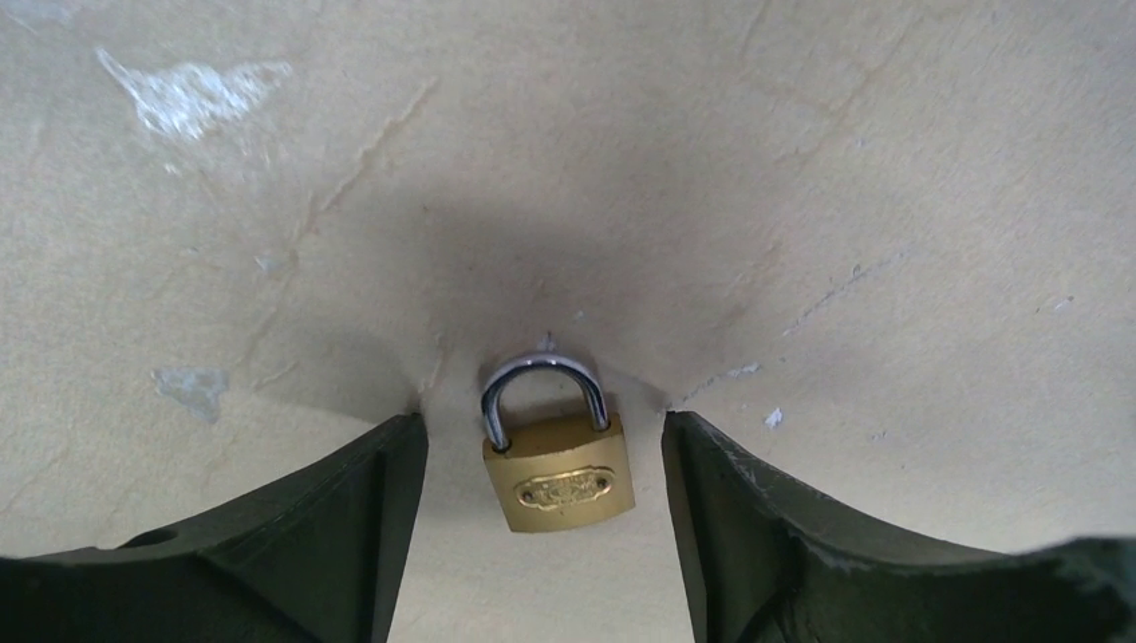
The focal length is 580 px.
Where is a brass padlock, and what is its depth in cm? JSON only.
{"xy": [557, 465], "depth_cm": 14.7}
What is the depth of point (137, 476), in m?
0.15
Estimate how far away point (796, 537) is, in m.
0.07
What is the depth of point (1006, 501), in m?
0.20
